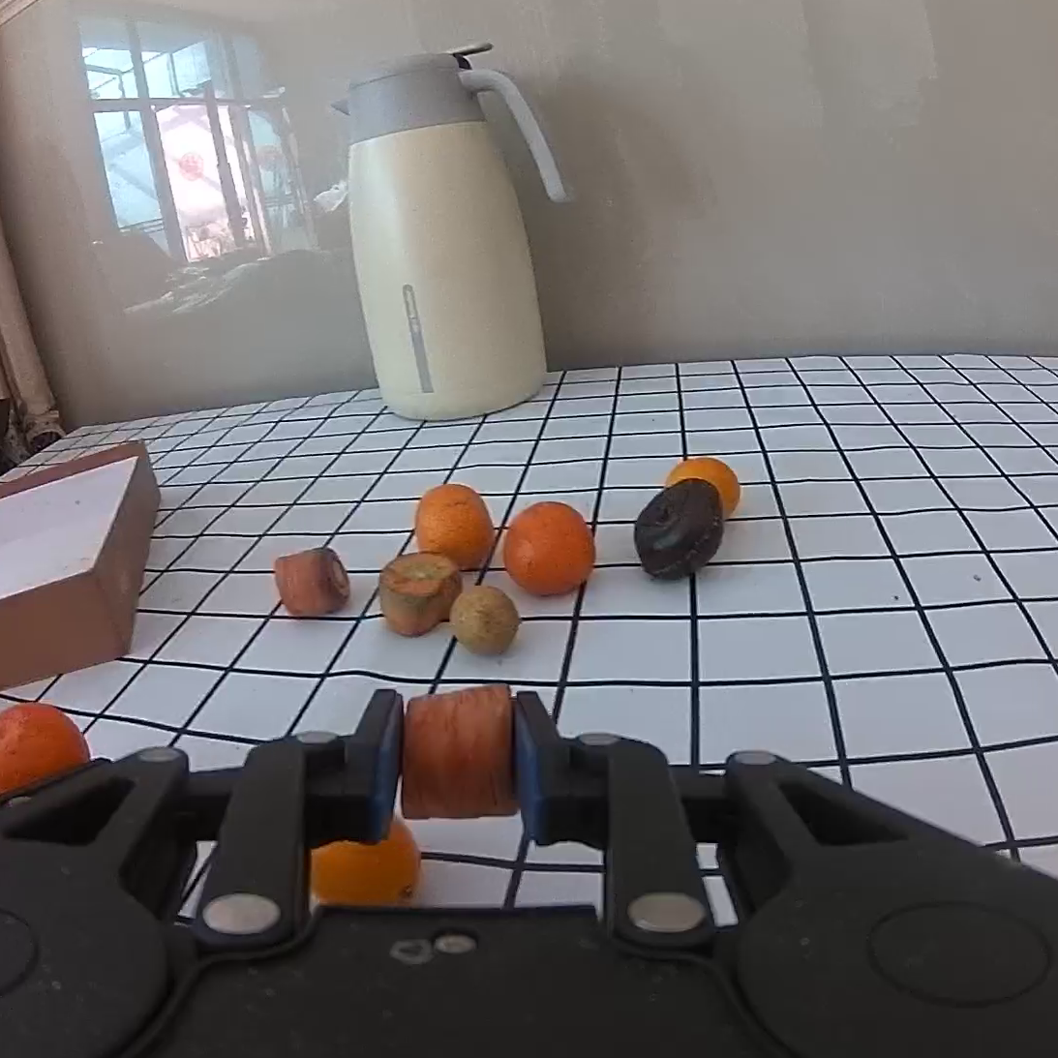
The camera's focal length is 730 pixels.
**Suppose someone rolled the small tan round fruit near 482,616 directly at the dark wrinkled fruit near 676,529. Would it head toward the right or left of the photo?
A: right
B: left**
A: right

**If this photo is mirrored horizontally, which side of the dark wrinkled fruit near 676,529 will the small tan round fruit near 482,616 be on, right or left?
A: right
B: left**
A: right

